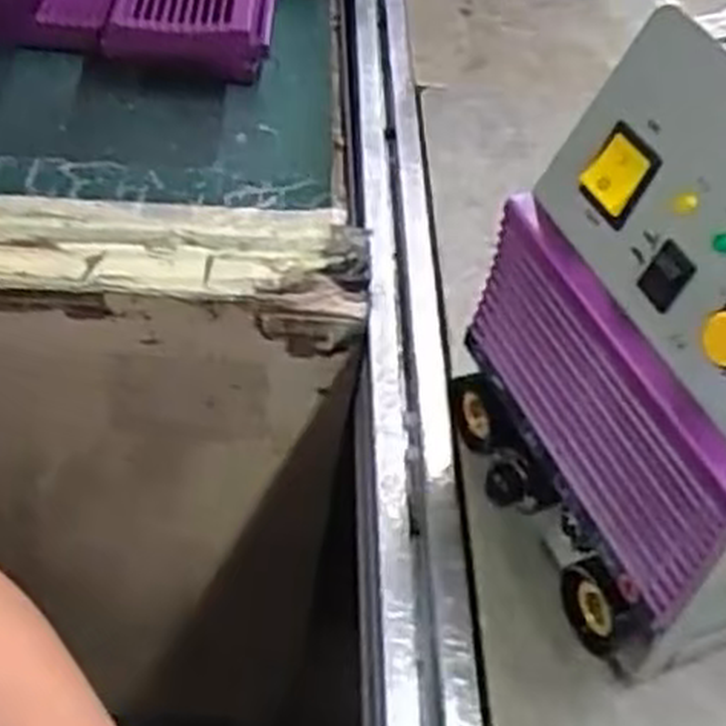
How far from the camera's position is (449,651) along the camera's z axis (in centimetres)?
45.7

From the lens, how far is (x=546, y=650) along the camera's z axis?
458mm

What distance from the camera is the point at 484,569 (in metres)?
0.477

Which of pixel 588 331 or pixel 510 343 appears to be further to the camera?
pixel 510 343

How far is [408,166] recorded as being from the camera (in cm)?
67.6

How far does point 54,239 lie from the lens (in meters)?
0.560

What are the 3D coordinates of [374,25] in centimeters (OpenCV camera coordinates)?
(0.9, -25.3, 76.9)

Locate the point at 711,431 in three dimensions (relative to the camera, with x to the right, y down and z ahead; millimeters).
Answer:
(114, 22, 349)

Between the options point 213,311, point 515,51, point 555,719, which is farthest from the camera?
point 515,51

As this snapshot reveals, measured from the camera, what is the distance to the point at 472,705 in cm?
44.2

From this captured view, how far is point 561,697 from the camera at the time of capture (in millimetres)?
444

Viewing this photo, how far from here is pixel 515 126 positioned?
705 mm

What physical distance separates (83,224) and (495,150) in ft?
0.912

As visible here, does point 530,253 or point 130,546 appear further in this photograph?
point 130,546

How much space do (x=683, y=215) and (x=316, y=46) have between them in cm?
41.1

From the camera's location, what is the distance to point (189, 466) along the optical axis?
66.6 centimetres

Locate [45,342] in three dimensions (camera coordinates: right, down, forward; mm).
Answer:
(-177, -12, 574)

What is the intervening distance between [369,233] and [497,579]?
22.3 centimetres

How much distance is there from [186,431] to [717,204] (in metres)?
0.388

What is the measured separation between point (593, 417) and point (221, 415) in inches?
11.31

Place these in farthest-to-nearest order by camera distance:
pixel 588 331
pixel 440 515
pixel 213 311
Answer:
pixel 213 311 > pixel 440 515 > pixel 588 331

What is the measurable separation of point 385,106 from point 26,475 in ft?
1.147

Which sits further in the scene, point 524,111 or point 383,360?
point 524,111
